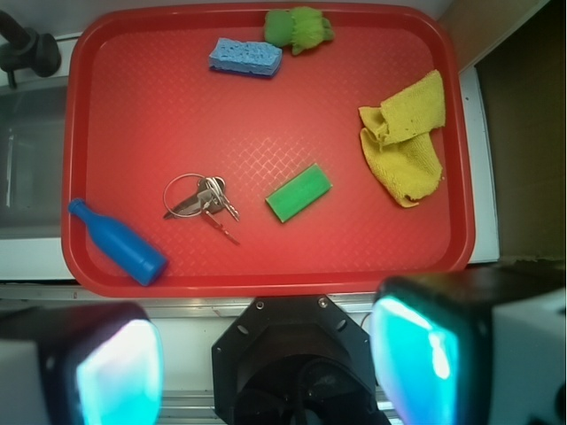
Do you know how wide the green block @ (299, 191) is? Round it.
3 cm
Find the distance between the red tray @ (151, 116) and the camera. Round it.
30 cm
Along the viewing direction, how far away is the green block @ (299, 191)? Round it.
28 cm
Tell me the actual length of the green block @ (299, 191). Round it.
6 cm
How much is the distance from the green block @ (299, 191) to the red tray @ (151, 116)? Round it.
17 cm
